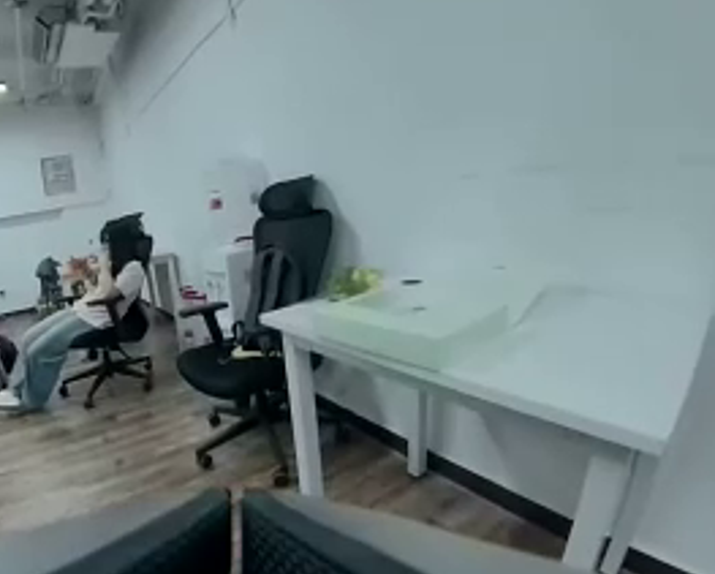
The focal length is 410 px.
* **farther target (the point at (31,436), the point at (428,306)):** The point at (31,436)
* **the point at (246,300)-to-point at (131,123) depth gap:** 1.67 meters
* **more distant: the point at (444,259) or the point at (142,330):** The point at (142,330)
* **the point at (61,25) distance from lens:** 2.55 meters
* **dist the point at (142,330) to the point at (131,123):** 2.57 meters
